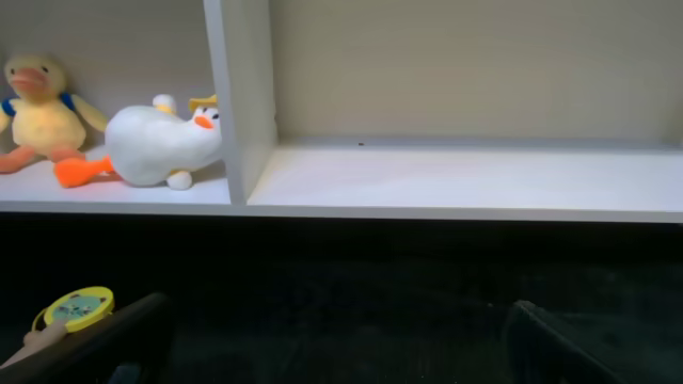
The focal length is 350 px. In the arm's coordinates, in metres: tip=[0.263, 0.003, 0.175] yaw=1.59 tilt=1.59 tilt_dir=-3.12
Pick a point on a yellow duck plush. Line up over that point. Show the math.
Yellow duck plush: at (48, 129)
Where the gripper would land: below the image
Offset right in the image ~ -0.307 m
Offset up in the image ~ 0.271 m
Image right, in the arm's axes = (cos(yaw), sin(yaw)) = (cos(1.59), sin(1.59)) = (-0.019, 1.000)
Image up, in the arm's axes = (-sin(yaw), cos(yaw)) = (-1.000, -0.019)
Move = offset right * image right + offset up * image up = -0.307 * (-0.019, 1.000) + 0.271 * (-1.000, -0.019) = (-0.265, -0.312) m
Goal = tip + move = (0.263, 0.003) + (-0.265, -0.312) = (-0.002, -0.309) m
Length of the move = sqrt((-0.265)**2 + (-0.312)**2) = 0.409 m
Lined up before moving (within 0.02 m)? 0.409 >= 0.02, so no
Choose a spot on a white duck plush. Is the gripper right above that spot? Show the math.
White duck plush: at (162, 147)
Where the gripper would land: below the image
Offset right in the image ~ -0.157 m
Offset up in the image ~ 0.209 m
Image right, in the arm's axes = (cos(yaw), sin(yaw)) = (cos(1.59), sin(1.59)) = (-0.019, 1.000)
Image up, in the arm's axes = (-sin(yaw), cos(yaw)) = (-1.000, -0.019)
Move = offset right * image right + offset up * image up = -0.157 * (-0.019, 1.000) + 0.209 * (-1.000, -0.019) = (-0.206, -0.161) m
Goal = tip + move = (0.263, 0.003) + (-0.206, -0.161) = (0.057, -0.158) m
Length of the move = sqrt((-0.206)**2 + (-0.161)**2) = 0.261 m
Lined up (within 0.02 m)? 0.261 >= 0.02, so no
